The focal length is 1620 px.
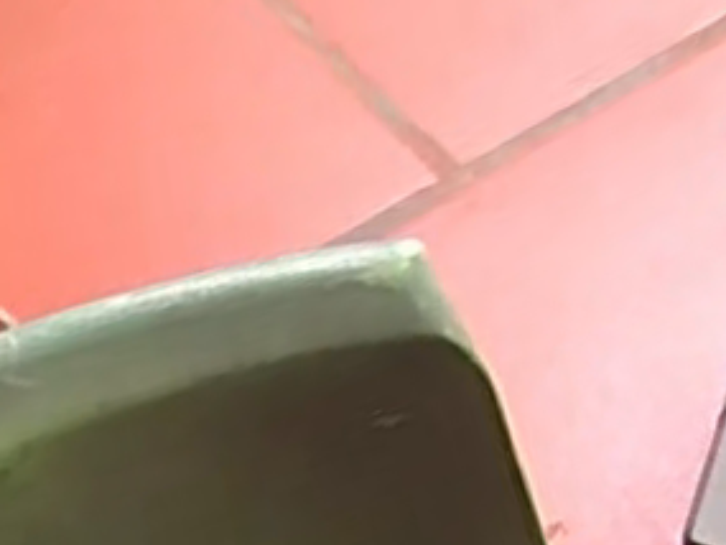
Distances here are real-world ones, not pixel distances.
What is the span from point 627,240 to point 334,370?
1.908 feet

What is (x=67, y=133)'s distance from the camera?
42.23 inches

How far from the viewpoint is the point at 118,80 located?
1084 millimetres

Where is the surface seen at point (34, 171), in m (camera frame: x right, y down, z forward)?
(-0.211, -0.065, 1.062)

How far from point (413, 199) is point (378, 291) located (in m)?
0.620

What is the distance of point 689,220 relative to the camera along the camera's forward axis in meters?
0.932

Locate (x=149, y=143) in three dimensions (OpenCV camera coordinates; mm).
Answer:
(-137, -83, 1056)

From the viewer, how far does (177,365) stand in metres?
0.353

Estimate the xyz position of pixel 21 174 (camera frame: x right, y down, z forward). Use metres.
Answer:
(-0.219, -0.063, 1.062)

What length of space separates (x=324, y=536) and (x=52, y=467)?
0.249 feet

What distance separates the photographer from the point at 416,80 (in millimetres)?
1032

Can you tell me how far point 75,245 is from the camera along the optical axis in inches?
40.76

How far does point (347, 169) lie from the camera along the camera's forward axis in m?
1.006

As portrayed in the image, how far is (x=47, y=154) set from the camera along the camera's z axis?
1.068 metres

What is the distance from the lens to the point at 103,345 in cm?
34.8
